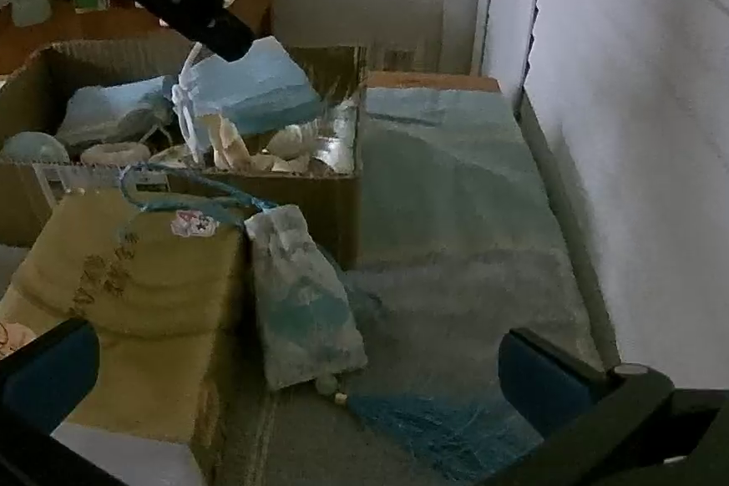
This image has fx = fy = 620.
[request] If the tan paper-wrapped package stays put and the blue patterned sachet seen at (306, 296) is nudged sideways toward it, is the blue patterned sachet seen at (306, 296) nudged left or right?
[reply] left
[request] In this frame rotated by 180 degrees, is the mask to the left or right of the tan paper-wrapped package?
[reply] left
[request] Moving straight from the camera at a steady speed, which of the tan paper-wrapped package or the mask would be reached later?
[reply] the mask
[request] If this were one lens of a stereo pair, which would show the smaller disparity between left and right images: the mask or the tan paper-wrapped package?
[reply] the mask
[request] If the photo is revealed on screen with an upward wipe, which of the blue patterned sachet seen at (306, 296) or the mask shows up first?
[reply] the blue patterned sachet
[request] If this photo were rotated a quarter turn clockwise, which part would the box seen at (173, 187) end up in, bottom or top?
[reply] top
